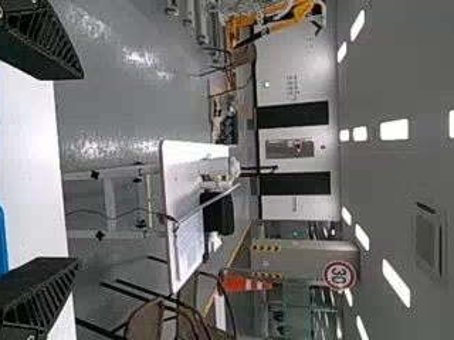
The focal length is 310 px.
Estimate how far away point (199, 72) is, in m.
4.185
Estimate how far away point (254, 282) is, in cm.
471.6
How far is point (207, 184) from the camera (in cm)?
158.4
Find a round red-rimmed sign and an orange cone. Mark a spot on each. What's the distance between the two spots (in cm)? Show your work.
Round red-rimmed sign: pixel (338, 272), depth ~ 451.9 cm
Orange cone: pixel (236, 284), depth ~ 474.1 cm
Offset in the image plane ~ 150.5 cm
Depth offset = 474.1 - 451.9 = 22.2 cm
Total distance = sqrt(offset in the image plane**2 + depth offset**2) = sqrt(150.5**2 + 22.2**2) = 152.1 cm
